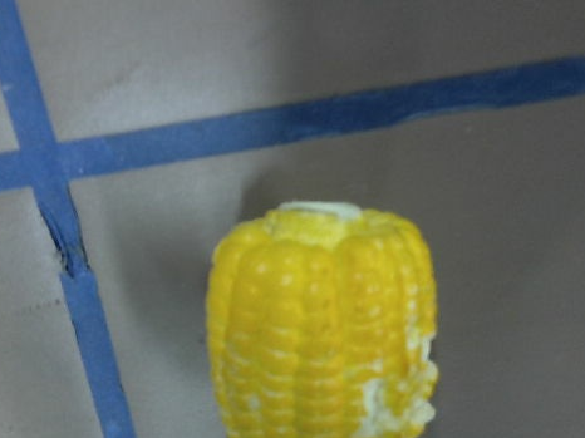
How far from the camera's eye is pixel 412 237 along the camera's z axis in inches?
5.05

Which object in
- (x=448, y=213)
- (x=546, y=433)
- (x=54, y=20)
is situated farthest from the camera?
(x=546, y=433)

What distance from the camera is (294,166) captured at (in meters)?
0.16

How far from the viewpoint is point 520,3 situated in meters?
0.15

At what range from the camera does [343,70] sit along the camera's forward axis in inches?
6.10

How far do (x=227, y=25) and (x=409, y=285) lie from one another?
3.13 inches

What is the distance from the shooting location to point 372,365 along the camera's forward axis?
12.2 cm

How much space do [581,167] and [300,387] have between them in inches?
4.09

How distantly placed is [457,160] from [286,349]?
0.08m

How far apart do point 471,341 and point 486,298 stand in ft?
0.05

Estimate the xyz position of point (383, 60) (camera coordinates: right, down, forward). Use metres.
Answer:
(0.023, -0.041, 0.155)

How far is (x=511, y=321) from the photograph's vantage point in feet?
0.59

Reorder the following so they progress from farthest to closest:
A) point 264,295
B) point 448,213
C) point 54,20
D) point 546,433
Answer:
1. point 546,433
2. point 448,213
3. point 54,20
4. point 264,295

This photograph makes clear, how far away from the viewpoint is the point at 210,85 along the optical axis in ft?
0.50

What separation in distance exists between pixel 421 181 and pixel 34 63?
10.7 centimetres

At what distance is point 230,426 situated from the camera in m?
0.13

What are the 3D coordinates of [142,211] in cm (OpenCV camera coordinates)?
(-4.2, -0.2, 16.1)

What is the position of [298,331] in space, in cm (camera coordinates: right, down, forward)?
(0.1, 2.3, 11.8)

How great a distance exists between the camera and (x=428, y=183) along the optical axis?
0.17 metres

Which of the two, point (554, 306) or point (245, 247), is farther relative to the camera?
point (554, 306)

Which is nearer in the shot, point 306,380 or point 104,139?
point 306,380

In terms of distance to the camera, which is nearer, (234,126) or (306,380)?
(306,380)

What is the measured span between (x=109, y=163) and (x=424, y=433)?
12.9 cm
